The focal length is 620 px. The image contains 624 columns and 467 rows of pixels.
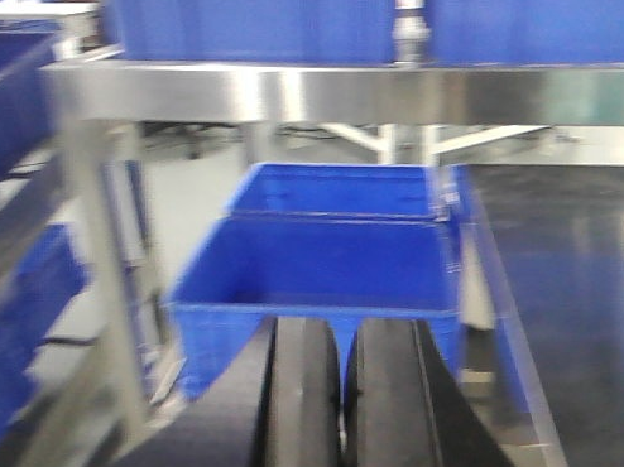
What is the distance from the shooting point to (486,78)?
64.6cm

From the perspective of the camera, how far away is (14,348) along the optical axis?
1.266m

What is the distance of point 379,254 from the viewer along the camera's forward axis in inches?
42.92

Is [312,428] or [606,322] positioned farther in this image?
[606,322]

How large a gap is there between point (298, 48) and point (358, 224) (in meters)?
0.436

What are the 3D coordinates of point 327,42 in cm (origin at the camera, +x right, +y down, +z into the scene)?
(1.7, -21.2, 68.9)

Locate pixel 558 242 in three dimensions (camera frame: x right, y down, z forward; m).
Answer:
(0.197, 0.007, 0.497)

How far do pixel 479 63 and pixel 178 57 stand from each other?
1.113 ft

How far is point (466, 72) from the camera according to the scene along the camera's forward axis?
0.645 m

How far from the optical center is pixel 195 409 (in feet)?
0.276

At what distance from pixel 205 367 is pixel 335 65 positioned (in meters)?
0.447

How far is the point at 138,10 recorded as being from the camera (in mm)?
697

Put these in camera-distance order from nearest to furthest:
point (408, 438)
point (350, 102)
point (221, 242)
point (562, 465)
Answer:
1. point (408, 438)
2. point (562, 465)
3. point (350, 102)
4. point (221, 242)

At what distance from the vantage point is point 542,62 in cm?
68.5

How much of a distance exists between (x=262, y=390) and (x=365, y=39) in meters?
0.643

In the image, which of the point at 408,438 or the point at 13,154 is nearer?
the point at 408,438

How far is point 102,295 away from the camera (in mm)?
843

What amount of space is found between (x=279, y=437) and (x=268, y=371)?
1.3 centimetres

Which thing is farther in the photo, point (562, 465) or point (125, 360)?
point (125, 360)

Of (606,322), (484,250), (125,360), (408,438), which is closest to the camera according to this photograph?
(408,438)

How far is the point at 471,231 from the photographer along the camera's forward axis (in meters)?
0.563

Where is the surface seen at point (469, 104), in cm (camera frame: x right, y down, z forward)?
(16.6, -13.7, 65.8)

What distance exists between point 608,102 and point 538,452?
0.453m
